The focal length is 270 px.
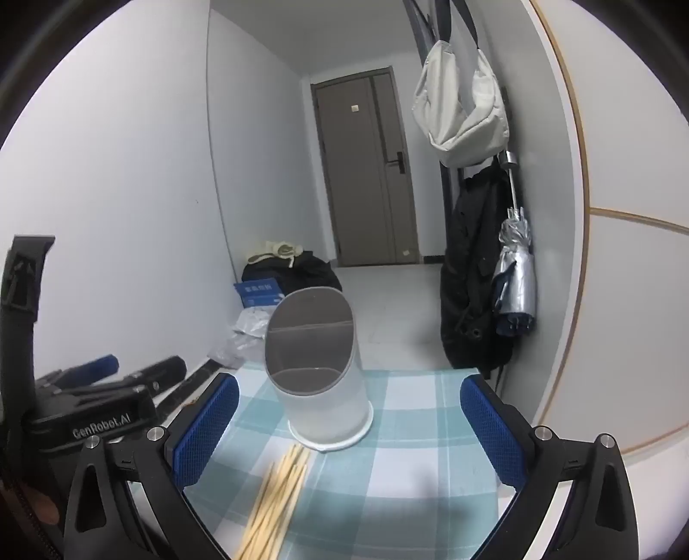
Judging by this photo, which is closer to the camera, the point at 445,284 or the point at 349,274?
the point at 445,284

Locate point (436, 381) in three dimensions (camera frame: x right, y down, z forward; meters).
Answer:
(0.134, 0.130, 0.386)

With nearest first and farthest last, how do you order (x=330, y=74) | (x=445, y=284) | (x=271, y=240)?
(x=445, y=284), (x=271, y=240), (x=330, y=74)

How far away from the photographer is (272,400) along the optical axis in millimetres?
396

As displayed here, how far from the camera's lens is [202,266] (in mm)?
1188

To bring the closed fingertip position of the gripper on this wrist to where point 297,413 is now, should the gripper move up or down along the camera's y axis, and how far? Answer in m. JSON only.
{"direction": "down", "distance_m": 0.091}

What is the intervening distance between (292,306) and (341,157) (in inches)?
97.84

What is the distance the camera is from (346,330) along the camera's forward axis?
0.296m

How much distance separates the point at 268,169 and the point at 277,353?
5.884 feet

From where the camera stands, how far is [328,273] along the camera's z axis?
1479 millimetres

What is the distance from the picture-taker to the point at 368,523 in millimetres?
191

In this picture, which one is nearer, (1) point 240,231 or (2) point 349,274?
(1) point 240,231

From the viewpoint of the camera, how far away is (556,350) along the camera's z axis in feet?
0.985

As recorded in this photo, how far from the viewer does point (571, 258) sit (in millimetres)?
255

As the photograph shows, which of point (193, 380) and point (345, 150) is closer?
point (193, 380)

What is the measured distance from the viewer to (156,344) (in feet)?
2.994

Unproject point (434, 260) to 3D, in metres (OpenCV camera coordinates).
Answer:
(0.821, -0.372, 2.497)

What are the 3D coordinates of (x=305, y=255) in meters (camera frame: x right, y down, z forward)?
(-0.259, -0.244, 1.475)

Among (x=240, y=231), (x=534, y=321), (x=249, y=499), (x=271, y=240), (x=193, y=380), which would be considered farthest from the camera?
(x=271, y=240)

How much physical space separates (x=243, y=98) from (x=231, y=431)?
1.955 m

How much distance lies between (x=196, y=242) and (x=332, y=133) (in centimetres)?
188.7

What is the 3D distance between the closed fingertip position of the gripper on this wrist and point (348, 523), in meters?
0.198

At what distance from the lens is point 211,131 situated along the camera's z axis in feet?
3.725

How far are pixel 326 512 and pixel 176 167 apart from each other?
1399 millimetres

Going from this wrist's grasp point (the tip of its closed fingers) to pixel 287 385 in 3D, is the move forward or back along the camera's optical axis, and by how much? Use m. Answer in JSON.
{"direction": "forward", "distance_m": 0.139}

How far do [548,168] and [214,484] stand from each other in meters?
0.627

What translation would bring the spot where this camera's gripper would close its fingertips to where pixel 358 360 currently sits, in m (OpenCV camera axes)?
(0.007, 0.032, 0.158)
